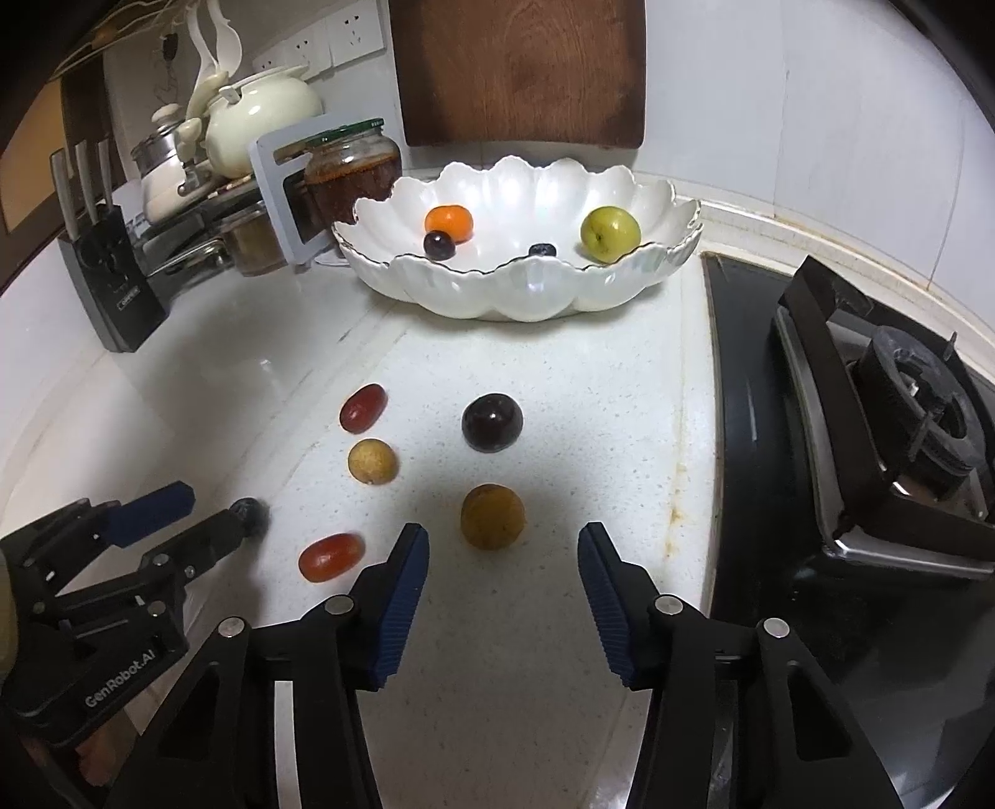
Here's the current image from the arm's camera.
If the robot picked up the dark fruit at (x=492, y=419) and carried it over to the white shell-shaped plate at (x=520, y=203), would it move up or down in the image? Answer in JSON.
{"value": "up"}

Considering the gripper fingers open to 0.06 m, is the dark fruit at (x=492, y=419) narrow enough to fit between them? Answer in JSON.
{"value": true}

Tell me whether the white shell-shaped plate at (x=520, y=203) has to head closer to the camera or farther from the camera to reach the dark fruit at (x=492, y=419). Answer in JSON.
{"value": "closer"}

how far and which way, in camera directions (left/right, up/down, forward/back), is the brown fruit at (x=492, y=515) from the green fruit at (x=609, y=231)? Use m. Use signs: + is right and down and forward. Answer in JSON.
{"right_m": -0.085, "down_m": 0.181, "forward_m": -0.115}

I'm curious, is the brown fruit at (x=492, y=515) narrower than 0.05 m? Answer in JSON.
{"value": true}

